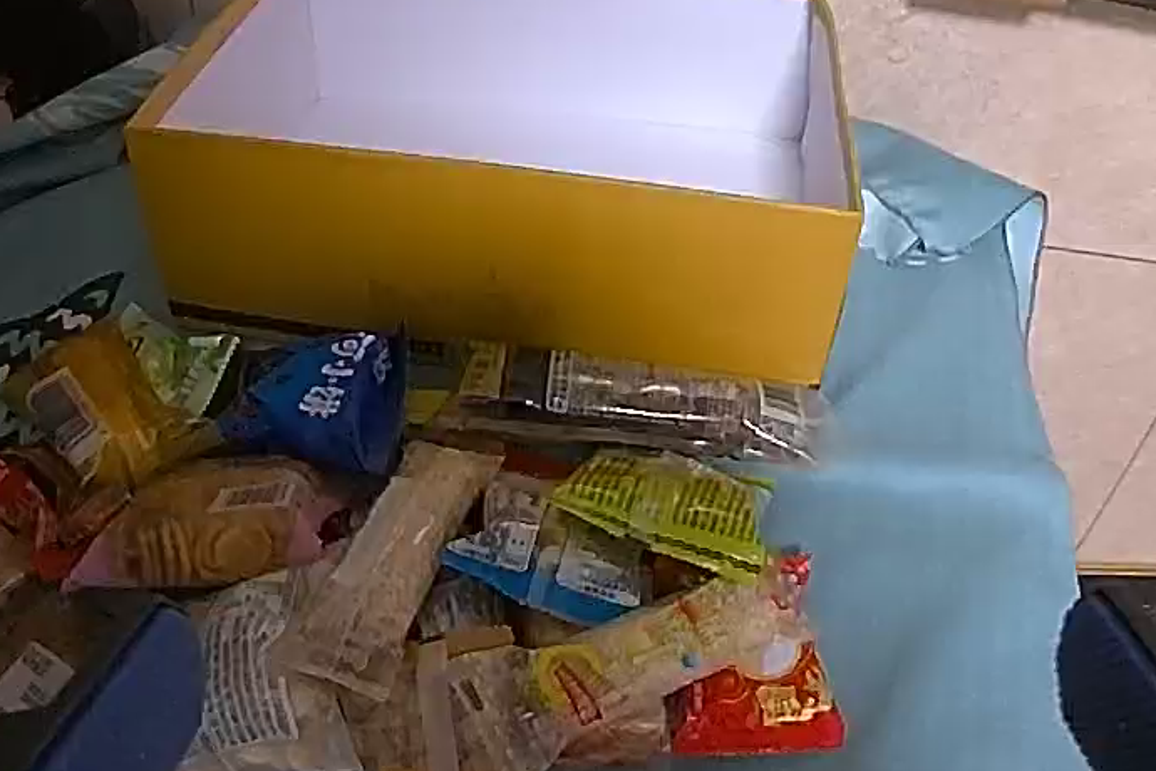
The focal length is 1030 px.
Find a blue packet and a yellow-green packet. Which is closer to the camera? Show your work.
Blue packet: at (330, 393), depth ≈ 40.7 cm
Yellow-green packet: at (674, 512), depth ≈ 36.8 cm
Depths: 36.8 < 40.7
Closer: yellow-green packet
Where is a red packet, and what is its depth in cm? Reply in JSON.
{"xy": [758, 704], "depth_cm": 34.6}
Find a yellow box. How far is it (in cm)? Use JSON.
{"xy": [481, 250], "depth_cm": 43.1}
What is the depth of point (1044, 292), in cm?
75.2
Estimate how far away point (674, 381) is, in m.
0.429
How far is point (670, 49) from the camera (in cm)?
59.9
